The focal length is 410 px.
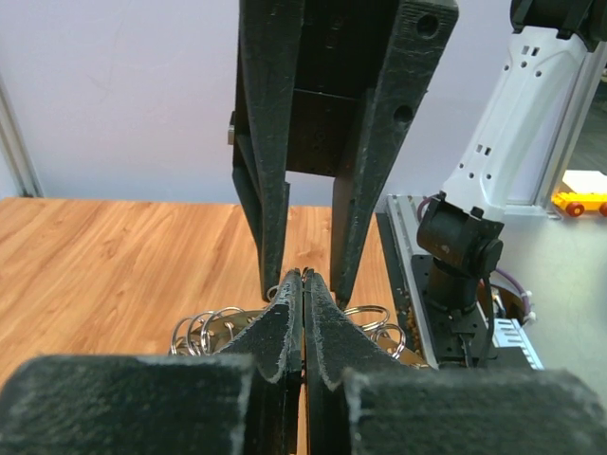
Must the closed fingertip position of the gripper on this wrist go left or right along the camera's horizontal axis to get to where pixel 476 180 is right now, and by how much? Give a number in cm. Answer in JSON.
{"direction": "right", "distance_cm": 18.5}

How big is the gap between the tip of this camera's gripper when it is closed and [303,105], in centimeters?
7.8

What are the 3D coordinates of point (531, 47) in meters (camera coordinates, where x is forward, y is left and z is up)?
(0.397, -0.224, 0.176)

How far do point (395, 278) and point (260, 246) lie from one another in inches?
18.32

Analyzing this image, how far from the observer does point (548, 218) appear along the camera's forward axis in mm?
740

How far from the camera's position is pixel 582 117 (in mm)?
693

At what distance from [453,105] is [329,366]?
0.740 metres

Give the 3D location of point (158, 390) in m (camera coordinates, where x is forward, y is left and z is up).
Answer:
(0.032, 0.011, -0.013)

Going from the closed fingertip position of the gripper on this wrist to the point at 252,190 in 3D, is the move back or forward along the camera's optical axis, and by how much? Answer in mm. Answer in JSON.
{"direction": "forward", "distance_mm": 46}

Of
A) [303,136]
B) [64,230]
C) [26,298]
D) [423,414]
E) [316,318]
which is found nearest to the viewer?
[423,414]

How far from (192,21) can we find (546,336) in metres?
0.694

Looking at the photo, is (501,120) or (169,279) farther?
(169,279)

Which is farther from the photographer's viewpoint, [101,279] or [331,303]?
[101,279]

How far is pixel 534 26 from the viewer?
398 millimetres

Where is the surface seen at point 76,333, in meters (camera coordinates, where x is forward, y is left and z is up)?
(0.494, 0.274, -0.128)

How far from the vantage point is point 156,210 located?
74.9cm

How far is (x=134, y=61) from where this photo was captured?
0.709 metres

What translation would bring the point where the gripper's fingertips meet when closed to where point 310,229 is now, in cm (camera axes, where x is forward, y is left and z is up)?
(55.4, -1.2, 1.5)

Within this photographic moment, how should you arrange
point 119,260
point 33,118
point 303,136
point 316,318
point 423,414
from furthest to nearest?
1. point 33,118
2. point 119,260
3. point 303,136
4. point 316,318
5. point 423,414

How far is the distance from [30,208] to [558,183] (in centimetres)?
97.9

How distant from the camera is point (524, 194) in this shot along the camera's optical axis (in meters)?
0.782

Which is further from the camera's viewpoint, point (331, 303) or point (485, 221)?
point (485, 221)

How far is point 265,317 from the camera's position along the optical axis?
101mm

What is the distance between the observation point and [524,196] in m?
0.783

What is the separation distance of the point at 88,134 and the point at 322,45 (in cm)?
75.7

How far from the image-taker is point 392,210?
763 mm

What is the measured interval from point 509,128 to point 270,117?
352mm
